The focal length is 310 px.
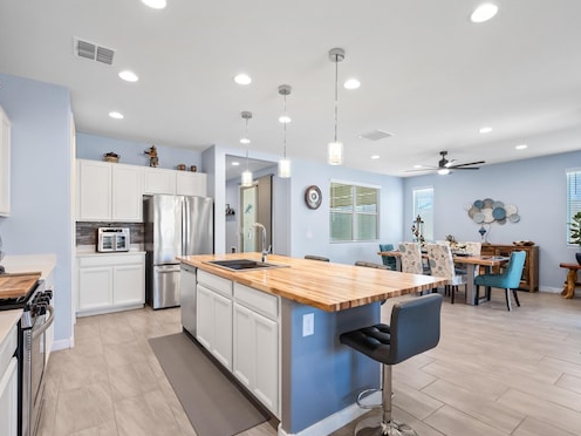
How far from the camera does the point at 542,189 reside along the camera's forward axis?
19.3 feet

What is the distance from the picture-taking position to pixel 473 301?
4.82m

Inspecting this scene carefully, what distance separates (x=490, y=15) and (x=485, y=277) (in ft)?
13.1

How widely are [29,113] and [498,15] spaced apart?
400 centimetres

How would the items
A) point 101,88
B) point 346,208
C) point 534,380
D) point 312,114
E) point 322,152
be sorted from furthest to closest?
point 346,208 > point 322,152 > point 312,114 > point 101,88 > point 534,380

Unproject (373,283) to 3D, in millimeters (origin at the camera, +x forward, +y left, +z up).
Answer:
(1982, -539, -423)

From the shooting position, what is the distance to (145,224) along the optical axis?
4944 mm

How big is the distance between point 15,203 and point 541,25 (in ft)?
15.0

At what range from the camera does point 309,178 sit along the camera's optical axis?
645 centimetres

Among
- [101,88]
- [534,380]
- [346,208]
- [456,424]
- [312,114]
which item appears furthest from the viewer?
[346,208]

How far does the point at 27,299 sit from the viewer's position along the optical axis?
64.9 inches

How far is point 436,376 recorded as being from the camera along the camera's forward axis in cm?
251

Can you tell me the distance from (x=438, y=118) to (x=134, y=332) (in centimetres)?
452

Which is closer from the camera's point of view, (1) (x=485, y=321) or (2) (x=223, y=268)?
(2) (x=223, y=268)

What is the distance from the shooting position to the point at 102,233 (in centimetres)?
455

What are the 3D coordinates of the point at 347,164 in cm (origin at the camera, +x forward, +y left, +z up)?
(675, -125, 114)

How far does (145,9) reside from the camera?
2112mm

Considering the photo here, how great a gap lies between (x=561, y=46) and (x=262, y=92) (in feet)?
8.27

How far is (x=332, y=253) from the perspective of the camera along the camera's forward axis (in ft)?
22.4

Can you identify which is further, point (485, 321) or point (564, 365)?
point (485, 321)

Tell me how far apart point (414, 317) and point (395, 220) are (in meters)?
6.96

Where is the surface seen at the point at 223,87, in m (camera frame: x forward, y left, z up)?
(3.17, 0.65, 1.28)

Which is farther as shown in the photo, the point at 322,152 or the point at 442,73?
the point at 322,152
